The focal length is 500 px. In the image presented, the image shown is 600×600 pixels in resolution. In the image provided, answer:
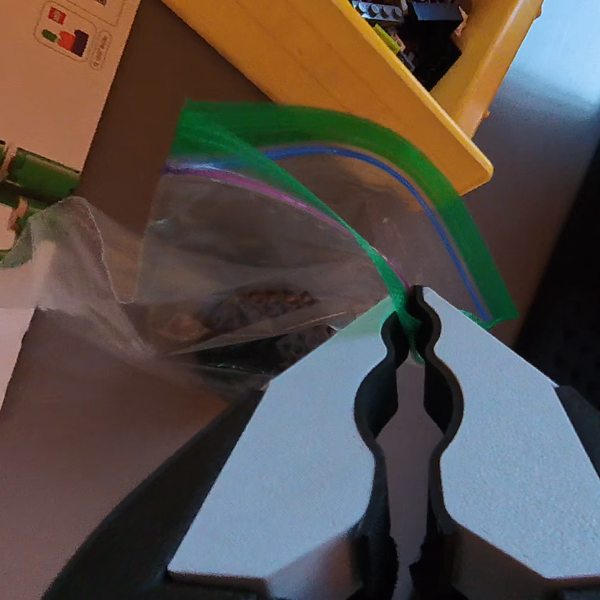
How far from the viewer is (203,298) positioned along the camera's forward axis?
0.157 m

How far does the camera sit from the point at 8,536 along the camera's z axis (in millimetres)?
220

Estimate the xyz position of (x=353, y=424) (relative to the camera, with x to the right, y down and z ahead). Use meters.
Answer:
(0.010, 0.022, 0.086)

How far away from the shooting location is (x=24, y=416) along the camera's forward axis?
8.76 inches

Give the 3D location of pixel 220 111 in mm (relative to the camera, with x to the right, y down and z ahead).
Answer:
(-20, -54, 161)

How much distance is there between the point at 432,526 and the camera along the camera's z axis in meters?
0.295

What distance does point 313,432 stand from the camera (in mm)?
86

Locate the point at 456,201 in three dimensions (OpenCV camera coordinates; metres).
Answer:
(0.052, -0.032, 0.160)

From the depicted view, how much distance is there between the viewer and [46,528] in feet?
0.736

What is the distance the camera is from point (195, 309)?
160 millimetres

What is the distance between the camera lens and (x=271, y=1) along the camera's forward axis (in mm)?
187

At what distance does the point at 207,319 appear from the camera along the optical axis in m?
0.163
